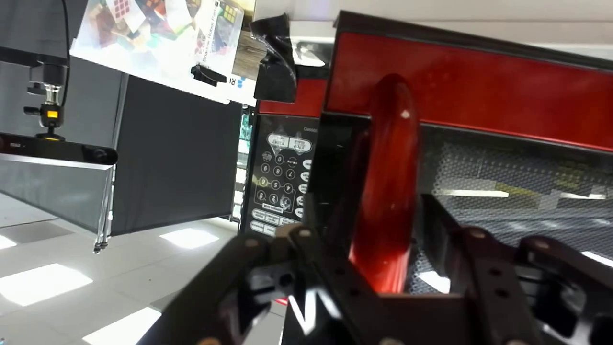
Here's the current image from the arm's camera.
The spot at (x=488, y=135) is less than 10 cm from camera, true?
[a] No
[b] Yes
a
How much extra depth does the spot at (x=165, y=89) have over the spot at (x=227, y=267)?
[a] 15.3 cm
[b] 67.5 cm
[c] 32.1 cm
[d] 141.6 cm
d
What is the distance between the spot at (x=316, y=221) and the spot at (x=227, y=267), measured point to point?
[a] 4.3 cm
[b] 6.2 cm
a
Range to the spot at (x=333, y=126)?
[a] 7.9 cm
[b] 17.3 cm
b
